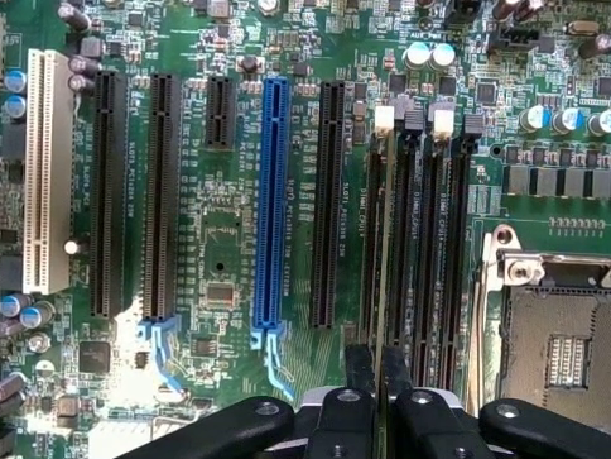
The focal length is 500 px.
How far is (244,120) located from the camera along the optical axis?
18.5 cm

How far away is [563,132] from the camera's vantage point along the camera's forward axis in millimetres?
177

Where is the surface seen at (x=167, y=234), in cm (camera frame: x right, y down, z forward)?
(-5.0, 0.2, 18.3)

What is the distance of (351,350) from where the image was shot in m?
0.15

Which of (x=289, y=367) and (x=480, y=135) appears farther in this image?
(x=289, y=367)

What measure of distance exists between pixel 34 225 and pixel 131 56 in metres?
0.07

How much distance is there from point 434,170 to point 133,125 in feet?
0.37

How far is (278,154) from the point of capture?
0.18 meters

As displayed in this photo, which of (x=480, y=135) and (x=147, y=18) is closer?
(x=480, y=135)

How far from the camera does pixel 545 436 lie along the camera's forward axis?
9.1cm

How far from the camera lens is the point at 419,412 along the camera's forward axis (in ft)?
0.35

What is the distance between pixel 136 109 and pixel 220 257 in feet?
0.21

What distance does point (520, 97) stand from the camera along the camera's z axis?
7.07 inches

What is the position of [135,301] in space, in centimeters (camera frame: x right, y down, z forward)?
(-6.4, 2.7, 19.0)

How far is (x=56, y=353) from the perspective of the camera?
194 millimetres

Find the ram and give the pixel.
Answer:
(384, 245)

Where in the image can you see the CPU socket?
(575, 348)

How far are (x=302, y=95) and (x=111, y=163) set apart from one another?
0.07 meters
